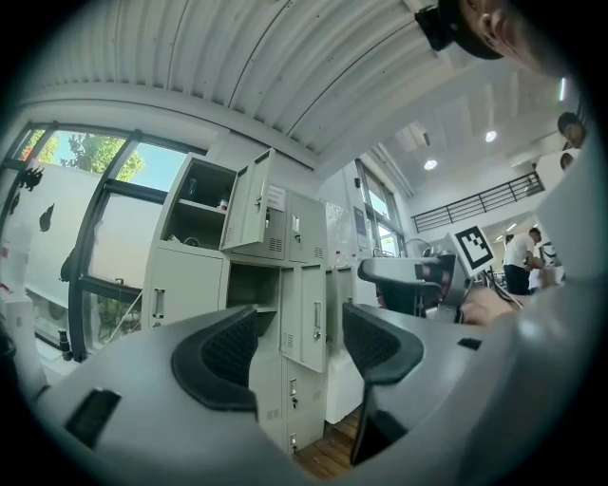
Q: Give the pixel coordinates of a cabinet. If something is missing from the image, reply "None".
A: (284, 284)
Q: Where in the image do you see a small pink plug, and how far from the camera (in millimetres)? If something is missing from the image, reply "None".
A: None
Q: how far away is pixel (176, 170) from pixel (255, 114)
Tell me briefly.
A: The distance from pixel (255, 114) to pixel (176, 170) is 1003 mm.
